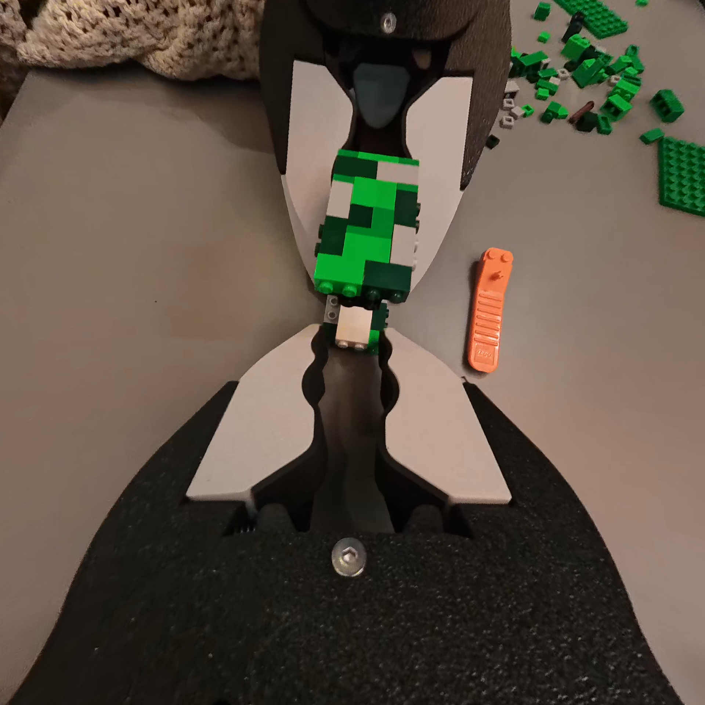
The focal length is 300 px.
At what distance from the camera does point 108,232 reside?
171 mm

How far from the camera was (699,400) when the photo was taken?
15.7 centimetres

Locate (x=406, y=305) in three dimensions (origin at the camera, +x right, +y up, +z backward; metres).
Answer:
(0.030, 0.026, -0.167)

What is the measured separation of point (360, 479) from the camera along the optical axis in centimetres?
13.6

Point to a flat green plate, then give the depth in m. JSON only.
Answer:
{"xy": [683, 175], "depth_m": 0.203}

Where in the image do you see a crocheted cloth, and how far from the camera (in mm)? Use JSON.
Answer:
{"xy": [114, 38], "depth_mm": 189}

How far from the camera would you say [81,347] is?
5.86 inches

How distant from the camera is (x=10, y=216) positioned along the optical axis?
17.1 centimetres

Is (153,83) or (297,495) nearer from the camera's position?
(297,495)

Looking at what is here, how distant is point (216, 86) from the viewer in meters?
0.214

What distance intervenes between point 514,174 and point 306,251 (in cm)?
16.0

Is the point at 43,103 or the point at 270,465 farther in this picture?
the point at 43,103

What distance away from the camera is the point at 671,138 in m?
0.214

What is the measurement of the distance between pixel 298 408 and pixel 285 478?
2.2 cm

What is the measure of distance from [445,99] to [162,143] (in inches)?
7.17

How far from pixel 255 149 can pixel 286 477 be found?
21.5 centimetres

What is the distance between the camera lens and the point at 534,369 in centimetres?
15.8

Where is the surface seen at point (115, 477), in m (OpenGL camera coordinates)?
(-0.105, -0.056, -0.131)

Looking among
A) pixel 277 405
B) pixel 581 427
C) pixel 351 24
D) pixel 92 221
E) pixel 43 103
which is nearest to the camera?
pixel 277 405
